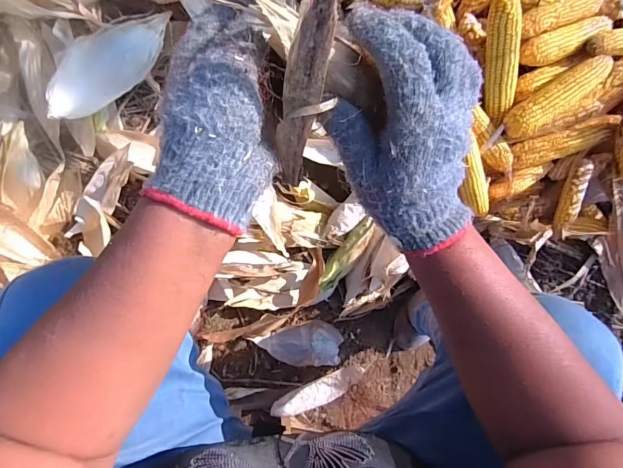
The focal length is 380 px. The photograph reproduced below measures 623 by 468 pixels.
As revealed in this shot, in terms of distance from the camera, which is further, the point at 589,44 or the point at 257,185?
the point at 589,44

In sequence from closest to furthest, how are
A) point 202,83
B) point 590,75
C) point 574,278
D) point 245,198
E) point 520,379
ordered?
1. point 202,83
2. point 245,198
3. point 520,379
4. point 590,75
5. point 574,278

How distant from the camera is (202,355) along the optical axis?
72.6 centimetres

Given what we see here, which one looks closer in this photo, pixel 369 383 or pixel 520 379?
pixel 520 379

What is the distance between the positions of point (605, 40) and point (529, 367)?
714mm

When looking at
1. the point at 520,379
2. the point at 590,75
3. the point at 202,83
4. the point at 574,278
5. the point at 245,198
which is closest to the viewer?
the point at 202,83

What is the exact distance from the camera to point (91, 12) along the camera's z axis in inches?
25.23

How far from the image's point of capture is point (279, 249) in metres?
0.69

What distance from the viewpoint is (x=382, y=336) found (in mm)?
785

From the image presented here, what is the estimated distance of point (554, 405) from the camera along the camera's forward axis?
10.46 inches

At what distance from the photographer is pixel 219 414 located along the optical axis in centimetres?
42.5

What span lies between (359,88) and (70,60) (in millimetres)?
580

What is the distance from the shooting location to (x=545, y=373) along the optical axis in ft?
0.89

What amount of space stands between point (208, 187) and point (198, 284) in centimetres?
6.9

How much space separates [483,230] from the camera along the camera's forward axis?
2.501ft

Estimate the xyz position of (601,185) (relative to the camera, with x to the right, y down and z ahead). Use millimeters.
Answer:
(597, -100, 781)

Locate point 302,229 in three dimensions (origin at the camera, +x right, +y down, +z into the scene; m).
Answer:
(-0.017, -0.009, 0.739)

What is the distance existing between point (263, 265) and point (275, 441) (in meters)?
0.41

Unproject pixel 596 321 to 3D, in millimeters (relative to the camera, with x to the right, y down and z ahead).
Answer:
(264, 81, 352)

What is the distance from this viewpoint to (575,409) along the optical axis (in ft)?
0.86

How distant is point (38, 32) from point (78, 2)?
0.08 m

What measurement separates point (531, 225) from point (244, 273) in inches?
19.44

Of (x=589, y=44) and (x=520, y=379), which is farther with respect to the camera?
(x=589, y=44)
